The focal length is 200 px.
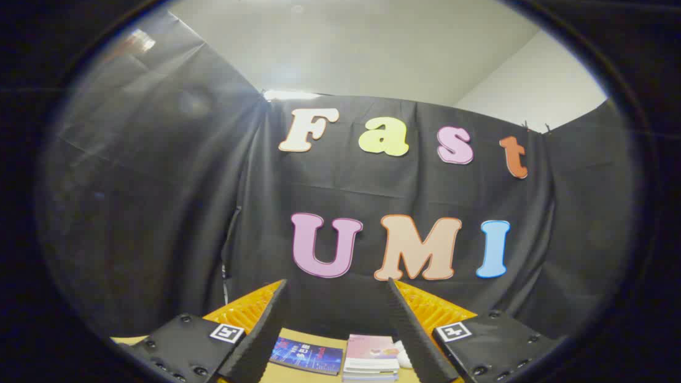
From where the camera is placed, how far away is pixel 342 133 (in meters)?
0.94

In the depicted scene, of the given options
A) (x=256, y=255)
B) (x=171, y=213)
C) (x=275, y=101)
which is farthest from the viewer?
(x=275, y=101)

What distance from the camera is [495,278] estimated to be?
24.47 inches

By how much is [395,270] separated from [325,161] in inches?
23.80

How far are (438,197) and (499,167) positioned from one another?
16.99 inches

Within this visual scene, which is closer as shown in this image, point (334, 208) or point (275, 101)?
point (334, 208)

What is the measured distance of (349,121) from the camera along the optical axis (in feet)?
3.15

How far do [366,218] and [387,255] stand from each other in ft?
0.60

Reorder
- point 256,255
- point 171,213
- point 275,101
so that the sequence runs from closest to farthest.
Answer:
1. point 171,213
2. point 256,255
3. point 275,101

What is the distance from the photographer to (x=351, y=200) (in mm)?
813

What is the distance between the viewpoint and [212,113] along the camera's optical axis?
749 millimetres

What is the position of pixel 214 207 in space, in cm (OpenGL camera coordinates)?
(-54.5, -7.1, -74.9)

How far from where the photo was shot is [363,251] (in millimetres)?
738

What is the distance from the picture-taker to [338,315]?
65.2 cm

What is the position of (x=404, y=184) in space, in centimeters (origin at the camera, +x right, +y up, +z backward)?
(26.9, 3.6, -81.1)

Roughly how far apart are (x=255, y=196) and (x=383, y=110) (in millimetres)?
801

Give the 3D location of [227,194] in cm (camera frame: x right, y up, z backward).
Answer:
(-51.0, -1.0, -80.9)

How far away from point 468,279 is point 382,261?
1.336 feet

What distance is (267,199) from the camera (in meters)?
0.85

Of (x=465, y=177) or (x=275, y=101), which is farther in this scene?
(x=275, y=101)

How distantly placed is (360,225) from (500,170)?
0.79 m

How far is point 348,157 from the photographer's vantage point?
0.88m

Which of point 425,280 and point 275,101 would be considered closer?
point 425,280
